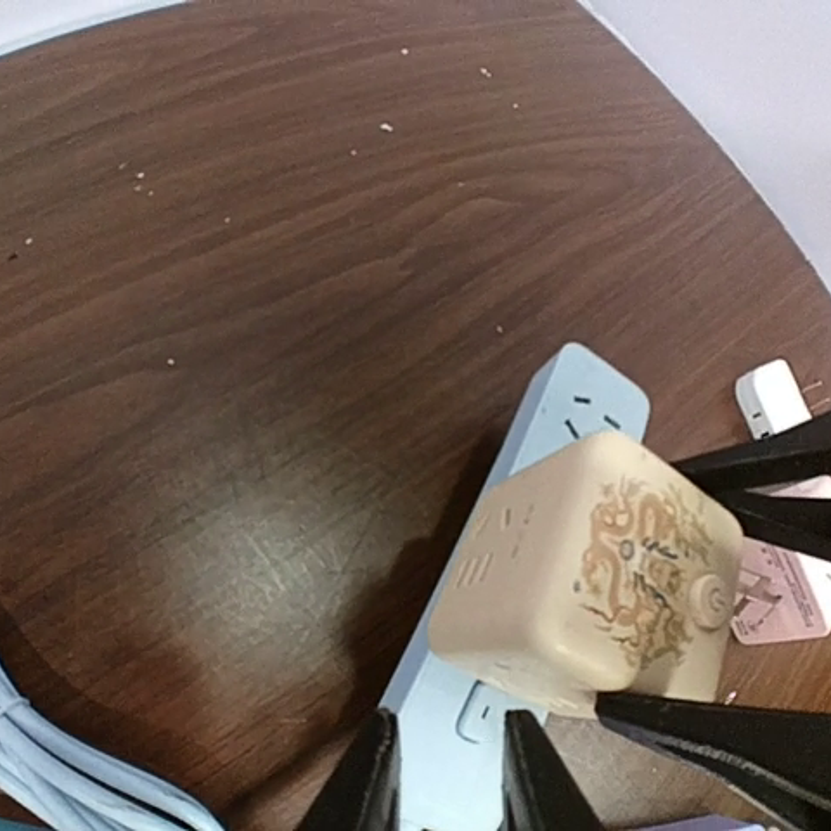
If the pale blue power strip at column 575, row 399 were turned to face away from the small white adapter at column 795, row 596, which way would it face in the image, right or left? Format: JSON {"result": "left"}
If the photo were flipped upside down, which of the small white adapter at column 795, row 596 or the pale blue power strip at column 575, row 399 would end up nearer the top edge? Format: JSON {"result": "the small white adapter"}
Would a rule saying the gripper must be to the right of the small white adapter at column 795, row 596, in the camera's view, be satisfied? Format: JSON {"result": "no"}
